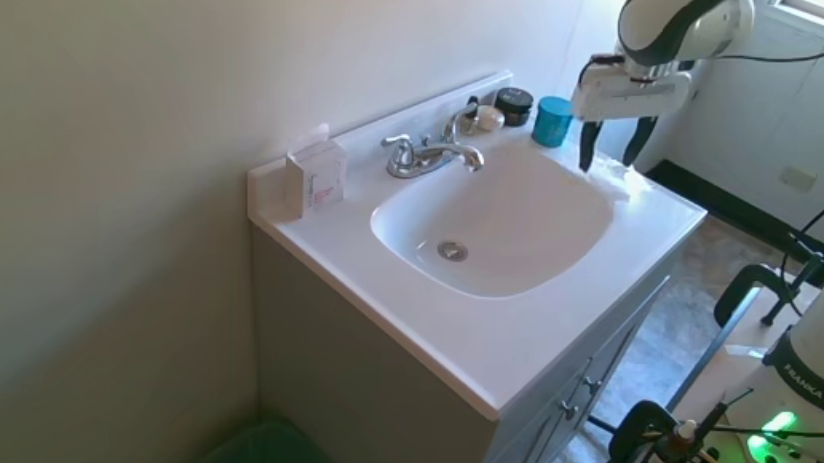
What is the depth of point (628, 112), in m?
0.963
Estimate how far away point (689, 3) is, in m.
0.709
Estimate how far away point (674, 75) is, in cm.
93.6
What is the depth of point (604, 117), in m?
0.953
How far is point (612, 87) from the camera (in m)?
0.925
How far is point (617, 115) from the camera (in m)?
0.960
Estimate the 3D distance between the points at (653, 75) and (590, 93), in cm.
9.3
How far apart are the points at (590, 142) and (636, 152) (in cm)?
10.4
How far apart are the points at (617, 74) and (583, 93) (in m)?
0.055
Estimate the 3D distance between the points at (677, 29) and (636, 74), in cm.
17.3
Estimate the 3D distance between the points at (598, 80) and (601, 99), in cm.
3.4
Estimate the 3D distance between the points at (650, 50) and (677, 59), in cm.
5.2
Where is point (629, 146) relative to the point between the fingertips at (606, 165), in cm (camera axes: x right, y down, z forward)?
3.9, -3.2, -0.3
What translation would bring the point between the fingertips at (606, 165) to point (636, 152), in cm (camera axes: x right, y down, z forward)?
4.7, -2.0, -1.0
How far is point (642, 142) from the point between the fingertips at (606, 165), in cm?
6.7
